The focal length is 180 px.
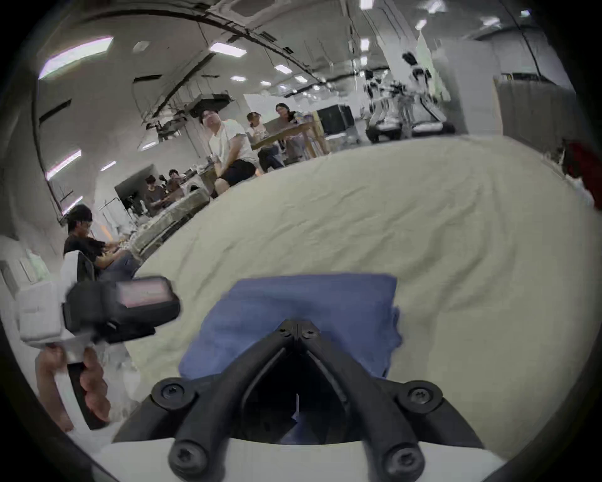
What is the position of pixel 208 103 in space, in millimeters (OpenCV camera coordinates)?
(-3365, -4995, 4640)

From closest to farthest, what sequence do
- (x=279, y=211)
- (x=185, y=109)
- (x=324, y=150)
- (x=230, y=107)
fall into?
(x=279, y=211) < (x=324, y=150) < (x=185, y=109) < (x=230, y=107)

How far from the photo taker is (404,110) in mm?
2504

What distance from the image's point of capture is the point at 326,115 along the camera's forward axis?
21.763 ft

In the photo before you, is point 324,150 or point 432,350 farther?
point 324,150

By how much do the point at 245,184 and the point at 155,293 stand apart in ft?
3.852

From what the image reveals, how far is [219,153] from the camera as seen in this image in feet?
4.785

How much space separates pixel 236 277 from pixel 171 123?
8112mm

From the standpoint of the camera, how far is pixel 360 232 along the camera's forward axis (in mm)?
289

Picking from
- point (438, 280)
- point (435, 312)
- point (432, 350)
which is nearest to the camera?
point (432, 350)

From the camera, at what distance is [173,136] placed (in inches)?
214.69

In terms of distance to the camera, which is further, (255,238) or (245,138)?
(245,138)

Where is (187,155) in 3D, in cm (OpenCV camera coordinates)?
(-482.3, -365.9, 606.8)

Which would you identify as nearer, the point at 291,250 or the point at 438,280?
the point at 438,280

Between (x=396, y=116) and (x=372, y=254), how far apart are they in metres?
3.967

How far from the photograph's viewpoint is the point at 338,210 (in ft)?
1.243

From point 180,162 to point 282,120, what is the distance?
6434mm

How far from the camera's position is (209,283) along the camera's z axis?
0.328m

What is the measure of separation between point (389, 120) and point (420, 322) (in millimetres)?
4026

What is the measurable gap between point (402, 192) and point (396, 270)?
225mm

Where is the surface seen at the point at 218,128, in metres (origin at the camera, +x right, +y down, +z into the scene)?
(-0.799, -1.088, 1.388)

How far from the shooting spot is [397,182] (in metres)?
0.387

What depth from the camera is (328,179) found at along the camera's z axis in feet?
1.872
